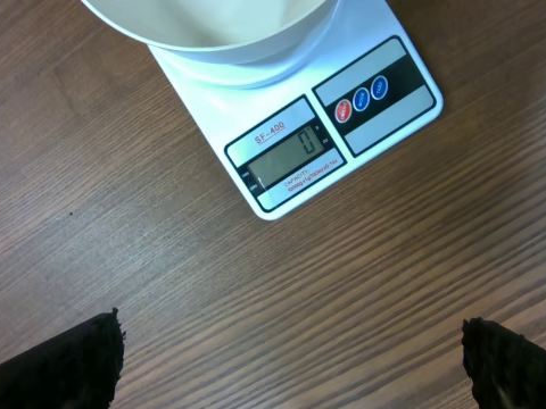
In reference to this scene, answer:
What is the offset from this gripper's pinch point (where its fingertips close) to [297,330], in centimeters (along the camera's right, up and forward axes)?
(1.2, -6.1, 18.4)

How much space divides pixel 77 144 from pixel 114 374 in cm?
25.0

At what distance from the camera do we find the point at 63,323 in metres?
0.307

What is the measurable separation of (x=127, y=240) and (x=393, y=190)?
0.206 meters

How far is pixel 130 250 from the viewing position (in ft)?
0.973

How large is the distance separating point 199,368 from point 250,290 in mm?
75

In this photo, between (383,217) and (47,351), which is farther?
(383,217)

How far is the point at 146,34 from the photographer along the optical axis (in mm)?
200

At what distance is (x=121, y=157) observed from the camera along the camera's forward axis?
29.6cm

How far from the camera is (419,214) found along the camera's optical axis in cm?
26.3

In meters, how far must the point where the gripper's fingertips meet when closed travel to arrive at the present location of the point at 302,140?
0.178

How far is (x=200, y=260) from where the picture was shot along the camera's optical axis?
0.288 metres

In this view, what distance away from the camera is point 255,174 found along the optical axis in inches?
10.22

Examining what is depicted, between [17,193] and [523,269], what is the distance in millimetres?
394

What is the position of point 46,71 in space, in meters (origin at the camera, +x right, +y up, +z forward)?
(-0.177, 0.105, 0.303)

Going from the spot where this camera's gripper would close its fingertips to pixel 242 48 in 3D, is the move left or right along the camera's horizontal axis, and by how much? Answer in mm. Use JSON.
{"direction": "left", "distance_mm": 21}

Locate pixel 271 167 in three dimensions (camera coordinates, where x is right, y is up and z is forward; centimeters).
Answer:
(-0.1, 2.6, 25.8)

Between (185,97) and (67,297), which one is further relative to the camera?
(67,297)

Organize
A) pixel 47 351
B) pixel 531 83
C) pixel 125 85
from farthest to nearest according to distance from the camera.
pixel 125 85 > pixel 531 83 > pixel 47 351

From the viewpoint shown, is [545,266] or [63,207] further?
[63,207]

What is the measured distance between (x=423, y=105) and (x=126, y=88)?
221 mm

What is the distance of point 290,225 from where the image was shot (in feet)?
0.910

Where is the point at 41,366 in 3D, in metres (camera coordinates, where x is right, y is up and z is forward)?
(-0.042, -0.030, 0.070)

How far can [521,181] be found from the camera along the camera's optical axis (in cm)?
25.2

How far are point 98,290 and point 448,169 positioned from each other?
0.284 meters

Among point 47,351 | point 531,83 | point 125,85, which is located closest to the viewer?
point 47,351

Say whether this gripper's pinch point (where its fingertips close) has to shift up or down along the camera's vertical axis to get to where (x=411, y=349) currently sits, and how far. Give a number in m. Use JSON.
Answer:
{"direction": "down", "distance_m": 0.075}
